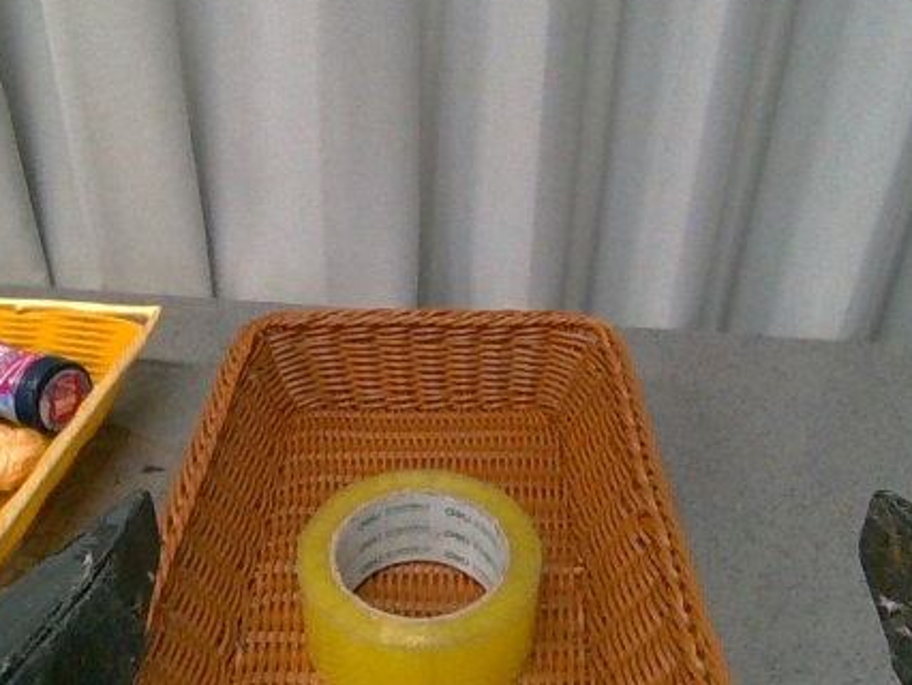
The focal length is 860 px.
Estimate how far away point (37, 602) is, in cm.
8.1
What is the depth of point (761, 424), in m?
0.576
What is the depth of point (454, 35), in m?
0.607
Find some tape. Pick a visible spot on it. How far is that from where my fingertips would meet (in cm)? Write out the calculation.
Where the fingertips would meet: pixel (489, 512), depth: about 10.0 cm
Tape: pixel (401, 668), depth: about 34.6 cm
Ahead = object depth - fingertip depth = 34.6 - 10.0 = 24.6 cm
Right of the fingertips: about -1.6 cm
Down from the fingertips: about 11.9 cm
Total distance = sqrt(ahead^2 + right^2 + down^2) = sqrt(24.6^2 + (-1.6)^2 + 11.9^2) = 27.4 cm
